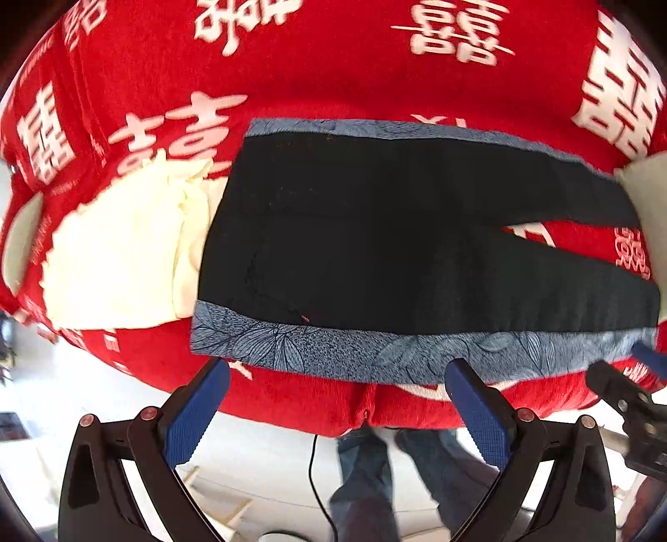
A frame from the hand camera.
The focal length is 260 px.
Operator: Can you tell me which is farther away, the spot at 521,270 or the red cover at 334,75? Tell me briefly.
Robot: The red cover at 334,75 is more distant.
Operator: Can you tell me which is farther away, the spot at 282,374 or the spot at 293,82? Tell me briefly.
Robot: The spot at 293,82 is more distant.
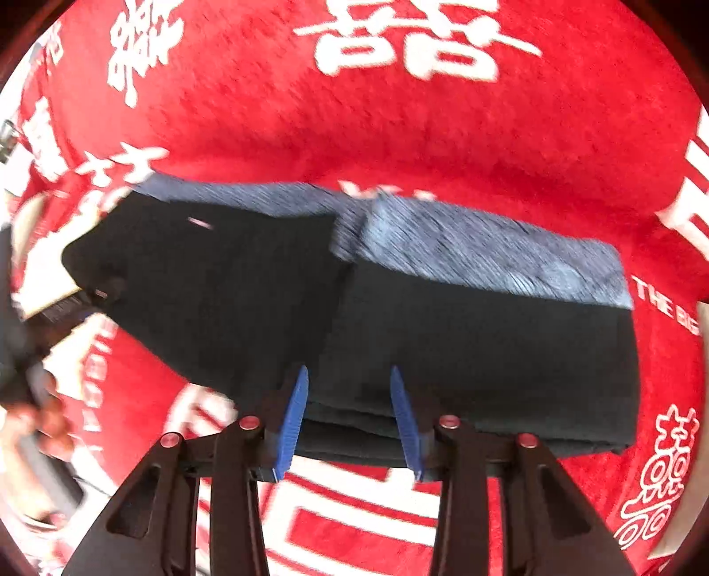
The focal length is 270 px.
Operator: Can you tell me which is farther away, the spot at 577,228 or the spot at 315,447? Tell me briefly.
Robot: The spot at 577,228 is more distant.
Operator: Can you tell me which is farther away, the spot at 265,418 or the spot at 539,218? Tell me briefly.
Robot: The spot at 539,218 is more distant.
